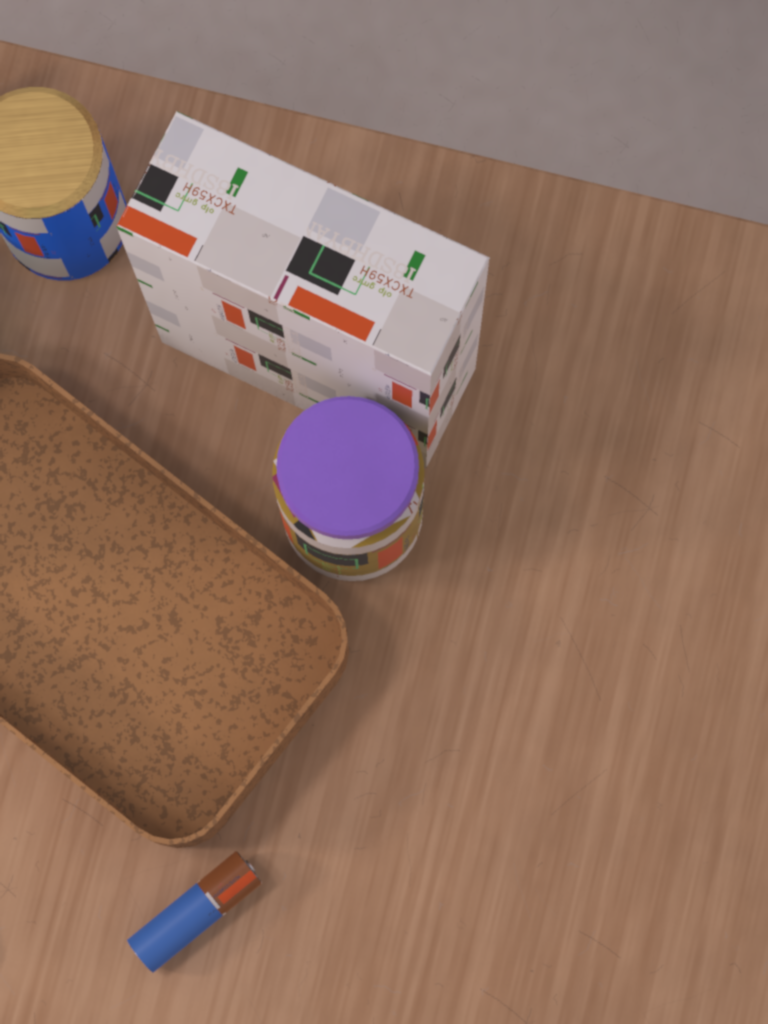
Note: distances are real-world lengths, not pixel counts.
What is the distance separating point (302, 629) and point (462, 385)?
14.9cm

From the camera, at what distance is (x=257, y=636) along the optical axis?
1276 millimetres

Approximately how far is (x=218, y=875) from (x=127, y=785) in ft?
0.221

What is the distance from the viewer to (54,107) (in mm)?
1202

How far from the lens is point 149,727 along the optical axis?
1.268 m

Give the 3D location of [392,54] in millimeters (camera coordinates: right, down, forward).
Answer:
(7, -392, 2144)

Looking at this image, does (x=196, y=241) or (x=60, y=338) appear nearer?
(x=196, y=241)

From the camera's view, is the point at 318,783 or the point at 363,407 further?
the point at 318,783

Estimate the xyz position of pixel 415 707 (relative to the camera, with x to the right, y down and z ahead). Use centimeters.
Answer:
(1.6, 10.0, 127.4)

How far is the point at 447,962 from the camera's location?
1.252 m

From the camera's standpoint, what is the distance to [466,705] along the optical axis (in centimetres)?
127.4

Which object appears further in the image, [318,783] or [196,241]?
[318,783]

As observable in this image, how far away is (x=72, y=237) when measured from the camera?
1.239 meters

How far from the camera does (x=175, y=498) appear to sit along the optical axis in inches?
50.72

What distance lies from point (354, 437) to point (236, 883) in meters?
0.239

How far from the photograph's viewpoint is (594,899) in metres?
1.257

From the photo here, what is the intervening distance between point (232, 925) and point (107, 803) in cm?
9.5
